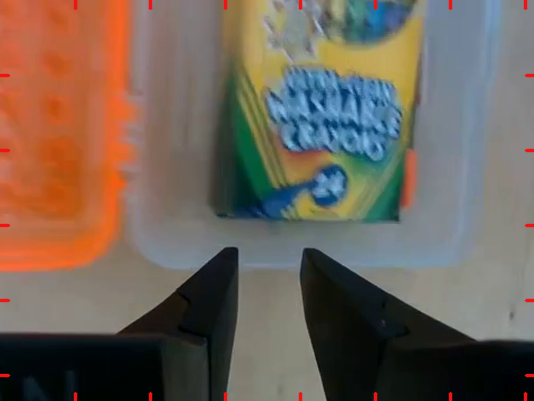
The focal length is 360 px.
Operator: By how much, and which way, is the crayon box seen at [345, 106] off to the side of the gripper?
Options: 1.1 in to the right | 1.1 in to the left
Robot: 1.1 in to the right
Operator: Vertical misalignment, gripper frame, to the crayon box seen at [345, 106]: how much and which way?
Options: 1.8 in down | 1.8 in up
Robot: 1.8 in up
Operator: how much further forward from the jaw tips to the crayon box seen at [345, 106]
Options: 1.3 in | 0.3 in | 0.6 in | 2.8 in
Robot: 1.3 in
